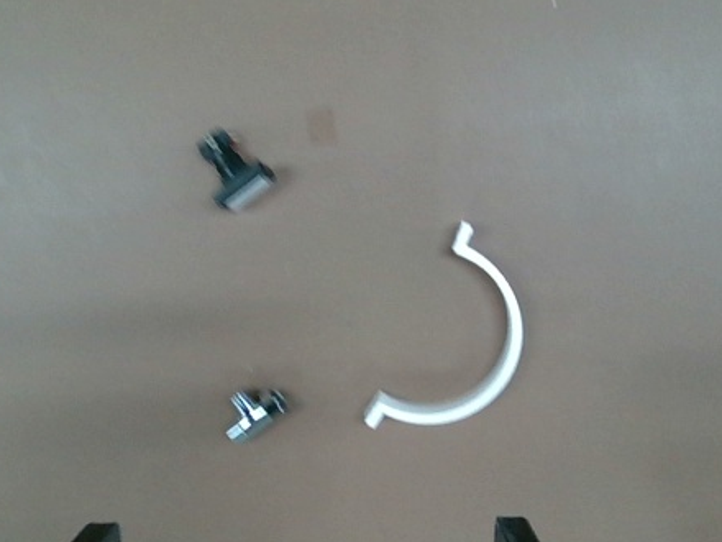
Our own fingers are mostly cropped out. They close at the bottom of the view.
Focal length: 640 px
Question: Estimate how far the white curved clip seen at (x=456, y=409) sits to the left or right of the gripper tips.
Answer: Right 4.0 inches.

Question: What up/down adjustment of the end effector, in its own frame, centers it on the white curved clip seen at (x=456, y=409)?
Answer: Down 2.9 inches.

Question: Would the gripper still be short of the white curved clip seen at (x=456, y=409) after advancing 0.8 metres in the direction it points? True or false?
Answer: False.

